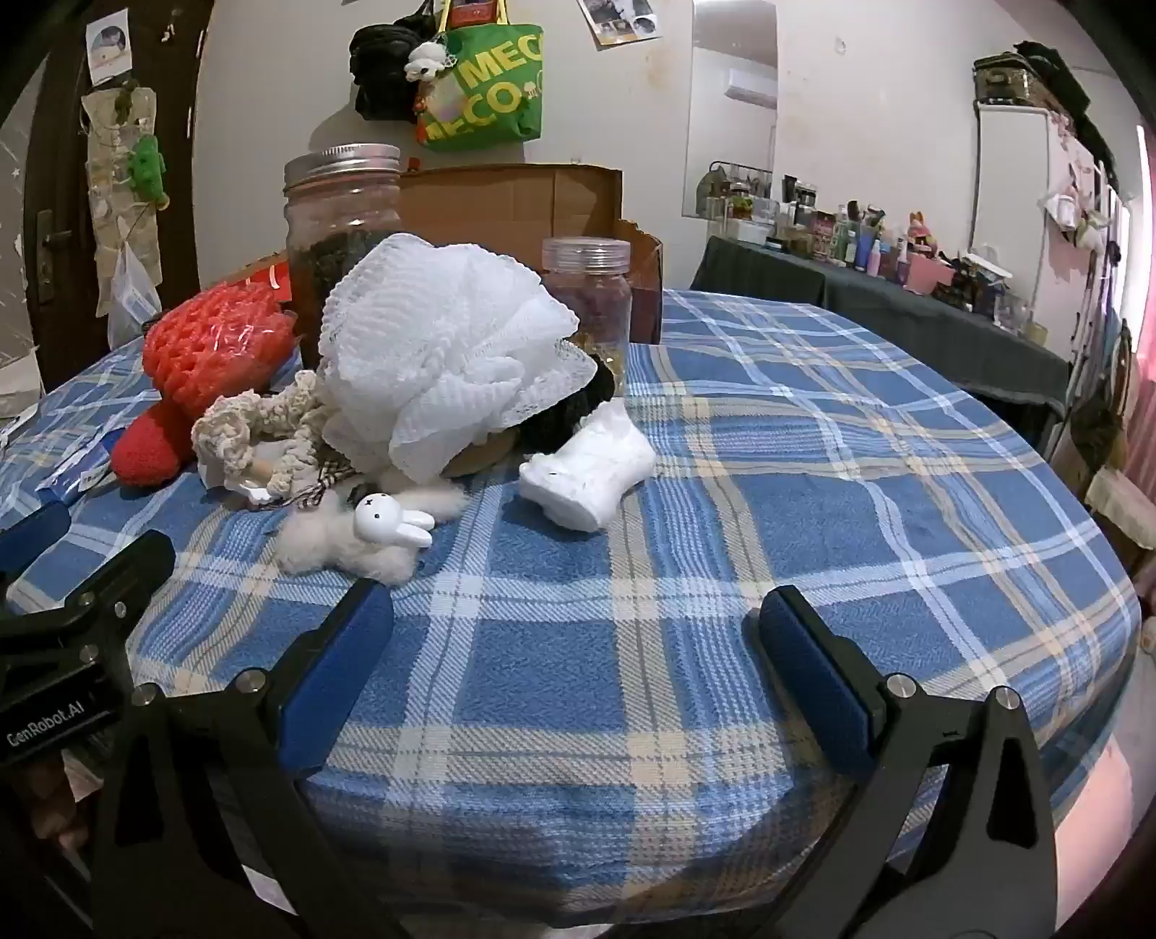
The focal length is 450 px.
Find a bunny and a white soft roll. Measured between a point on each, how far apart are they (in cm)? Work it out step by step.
Bunny: pixel (369, 535), depth ≈ 10.9 cm
White soft roll: pixel (588, 470), depth ≈ 13.5 cm
Difference across the image ≈ 6.1 cm
Depth difference = 13.5 − 10.9 = 2.6 cm
Total distance = √(difference across the image² + depth difference²) = √(6.1² + 2.6²) = 6.6 cm
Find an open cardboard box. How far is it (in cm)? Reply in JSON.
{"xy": [521, 196], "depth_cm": 45.0}
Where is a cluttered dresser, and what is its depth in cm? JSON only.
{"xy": [866, 253], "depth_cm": 105.0}
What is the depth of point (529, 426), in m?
0.171
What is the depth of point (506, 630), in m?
0.102
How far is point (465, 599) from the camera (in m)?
0.110
